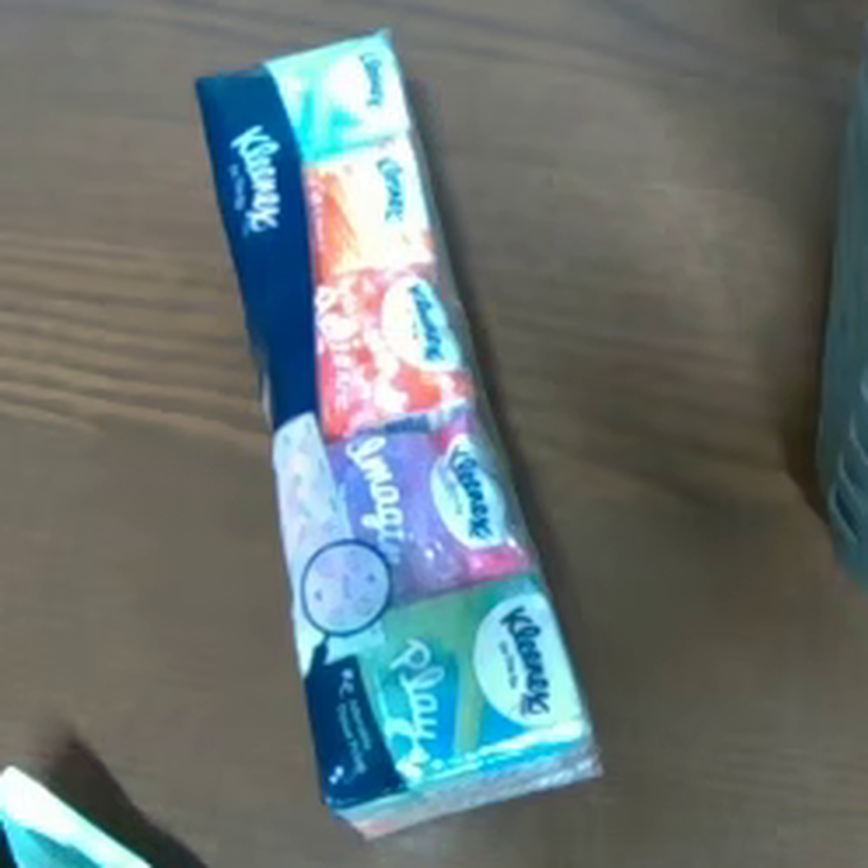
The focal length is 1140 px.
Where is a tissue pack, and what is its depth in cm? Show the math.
Position in the image: (432, 652)
Endpoints: (273, 461), (482, 404)
Size in pixels = √((482 - 273)² + (461 - 404)²) = 217 px
Actual size ≈ 6.4 cm
Depth = focal length × actual size / size in pixels = 1140 × 6.4 / 217 = 33.6 cm
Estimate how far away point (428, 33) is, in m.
0.49
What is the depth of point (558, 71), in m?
0.48
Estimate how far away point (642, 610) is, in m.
0.38
